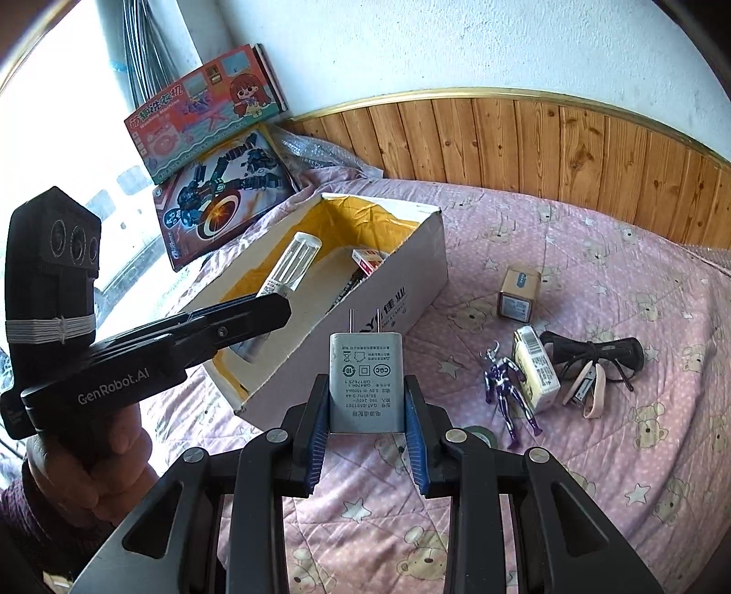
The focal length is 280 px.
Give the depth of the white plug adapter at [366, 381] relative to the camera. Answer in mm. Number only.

109

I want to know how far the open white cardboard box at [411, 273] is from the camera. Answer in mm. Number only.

302

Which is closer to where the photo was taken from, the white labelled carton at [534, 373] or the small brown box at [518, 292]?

white labelled carton

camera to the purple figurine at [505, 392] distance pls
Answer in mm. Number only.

249

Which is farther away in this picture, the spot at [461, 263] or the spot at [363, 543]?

spot at [461, 263]

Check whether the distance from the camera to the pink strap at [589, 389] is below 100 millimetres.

No.

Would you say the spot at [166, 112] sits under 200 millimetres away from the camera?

No.

